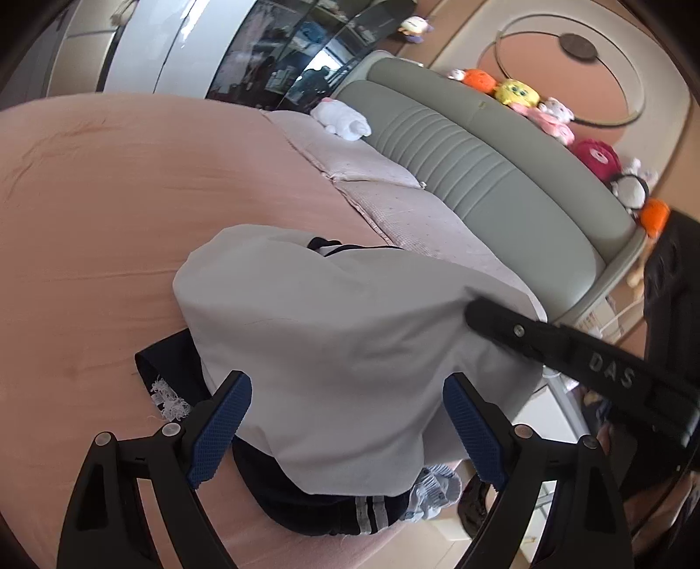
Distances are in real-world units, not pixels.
- How far are the spot at x=422, y=335 and the spot at x=503, y=154 from each other? A rough figure will do.
- 97 cm.
- the depth at the spot at x=363, y=109? A rough figure will do.
- 105 cm.
- Can you tell how much farther the camera is from the spot at x=194, y=262 than from the spot at x=422, y=335? A rough figure will do.
- 8 cm.
